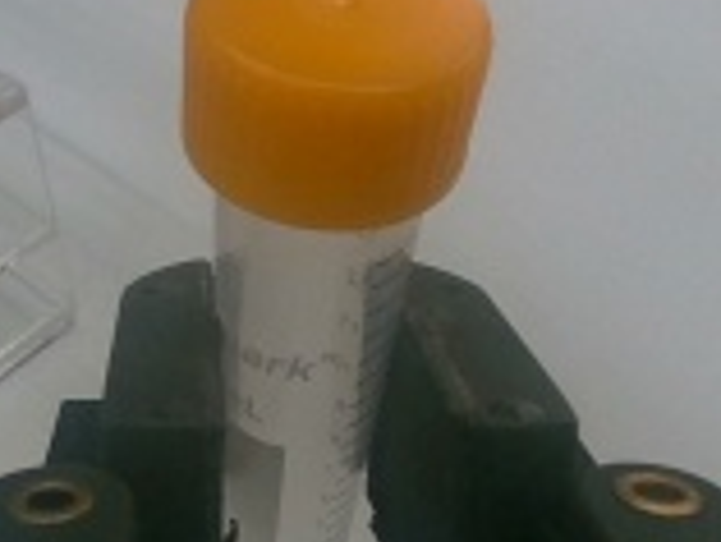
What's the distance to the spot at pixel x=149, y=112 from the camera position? 29.9cm.
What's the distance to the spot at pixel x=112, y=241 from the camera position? 26.2cm.
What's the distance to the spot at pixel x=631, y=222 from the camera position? 28.2cm.
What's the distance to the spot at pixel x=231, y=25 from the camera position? 6.2cm.
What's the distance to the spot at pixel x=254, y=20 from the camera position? 6.2cm.
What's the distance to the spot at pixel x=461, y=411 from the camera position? 7.8cm.
